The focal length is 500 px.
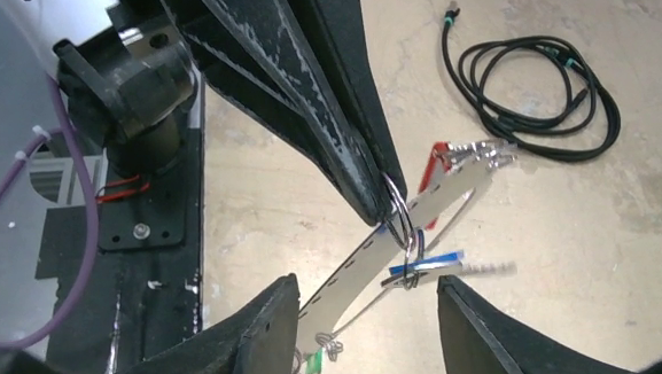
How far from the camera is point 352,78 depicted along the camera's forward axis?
0.125 metres

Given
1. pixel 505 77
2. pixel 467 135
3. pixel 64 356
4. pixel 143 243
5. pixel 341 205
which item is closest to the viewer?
pixel 64 356

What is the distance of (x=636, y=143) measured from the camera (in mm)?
530

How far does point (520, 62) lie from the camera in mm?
589

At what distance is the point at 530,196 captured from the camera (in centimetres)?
48.9

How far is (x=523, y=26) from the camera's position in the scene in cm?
62.6

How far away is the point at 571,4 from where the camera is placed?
2.155ft

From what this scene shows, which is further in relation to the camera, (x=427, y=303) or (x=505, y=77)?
(x=505, y=77)

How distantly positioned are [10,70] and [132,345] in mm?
331

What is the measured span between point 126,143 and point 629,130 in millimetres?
524

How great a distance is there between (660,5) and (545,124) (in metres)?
0.337

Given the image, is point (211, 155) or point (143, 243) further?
point (211, 155)

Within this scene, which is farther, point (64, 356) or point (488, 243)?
point (488, 243)

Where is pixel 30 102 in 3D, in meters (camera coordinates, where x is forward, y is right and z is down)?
(0.518, -0.297, -0.084)

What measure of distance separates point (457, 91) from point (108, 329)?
0.418 m

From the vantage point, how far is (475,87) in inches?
21.88

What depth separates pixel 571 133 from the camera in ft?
1.746

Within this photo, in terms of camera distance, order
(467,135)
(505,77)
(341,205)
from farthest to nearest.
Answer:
(505,77)
(467,135)
(341,205)

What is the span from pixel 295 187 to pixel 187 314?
0.150 m

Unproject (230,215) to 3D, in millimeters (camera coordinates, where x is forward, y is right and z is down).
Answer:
(467, -91, 26)

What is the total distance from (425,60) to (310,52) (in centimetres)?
48.8

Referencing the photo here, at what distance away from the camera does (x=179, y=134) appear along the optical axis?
1.592 feet

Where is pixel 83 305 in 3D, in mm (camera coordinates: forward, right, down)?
(412, -196, 94)
